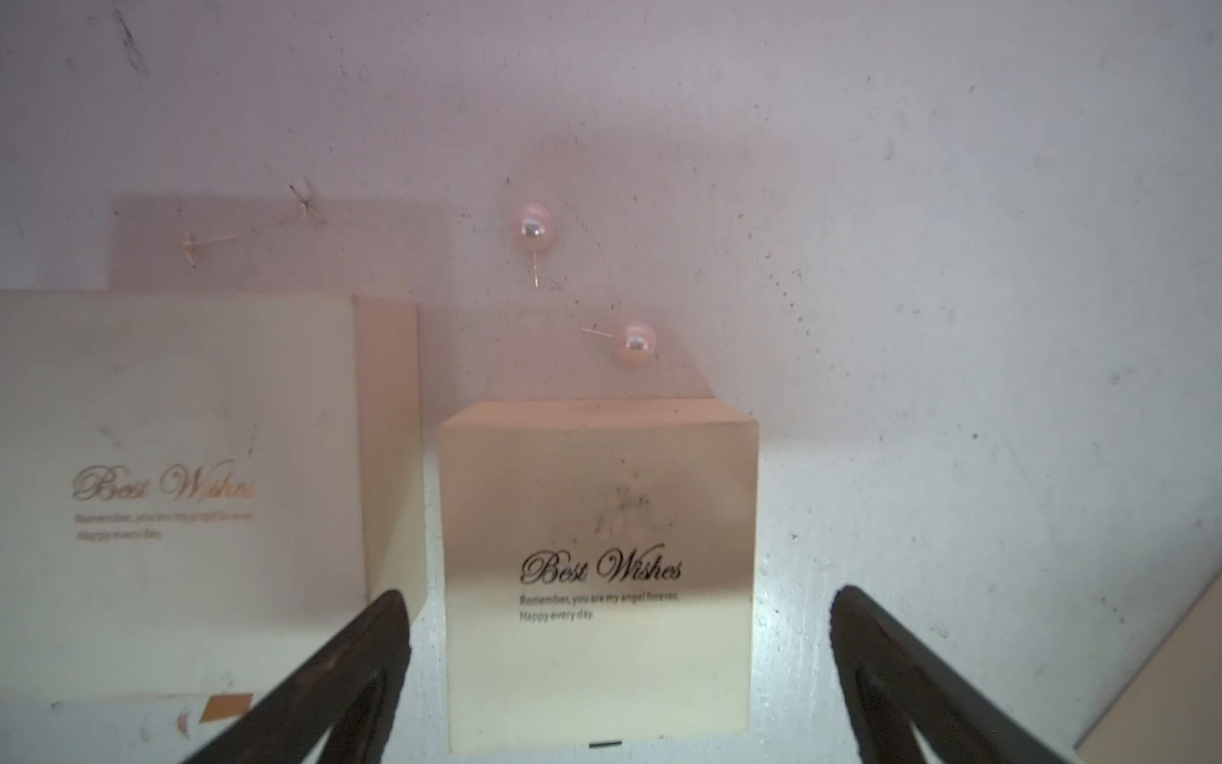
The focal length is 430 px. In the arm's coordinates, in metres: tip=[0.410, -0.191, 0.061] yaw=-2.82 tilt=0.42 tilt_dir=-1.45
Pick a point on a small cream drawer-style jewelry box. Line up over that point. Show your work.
Small cream drawer-style jewelry box: at (599, 529)
Going straight down, the gripper lands at: (608, 578)
Gap right in the picture ~ -0.002 m
Gap up in the picture ~ 0.013 m
Picture right, in the arm's axes = (cos(yaw), sin(yaw)) = (cos(-2.82), sin(-2.82)) = (-0.949, -0.316)
Picture up, in the arm's axes = (-sin(yaw), cos(yaw)) = (0.316, -0.949)
Move = gap right * picture right + gap up * picture up = -0.002 * (-0.949, -0.316) + 0.013 * (0.316, -0.949) = (0.006, -0.012) m
Goal = tip + move = (0.410, -0.191) + (0.006, -0.012) = (0.416, -0.203) m
Distance to move = sqrt(0.006**2 + (-0.012)**2) = 0.013 m
Lined up before the move (within 0.02 m)? 0.013 < 0.02, so yes
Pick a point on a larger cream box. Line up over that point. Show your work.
Larger cream box: at (179, 463)
Going straight down, the gripper lands at: (608, 578)
Gap right in the picture ~ -0.100 m
Gap up in the picture ~ 0.031 m
Picture right, in the arm's axes = (cos(yaw), sin(yaw)) = (cos(-2.82), sin(-2.82)) = (-0.949, -0.316)
Picture up, in the arm's axes = (-sin(yaw), cos(yaw)) = (0.316, -0.949)
Move = gap right * picture right + gap up * picture up = -0.100 * (-0.949, -0.316) + 0.031 * (0.316, -0.949) = (0.105, 0.002) m
Goal = tip + move = (0.410, -0.191) + (0.105, 0.002) = (0.515, -0.189) m
Distance to move = sqrt(0.105**2 + 0.002**2) = 0.105 m
Lined up before the move (within 0.02 m)? 0.105 >= 0.02, so no
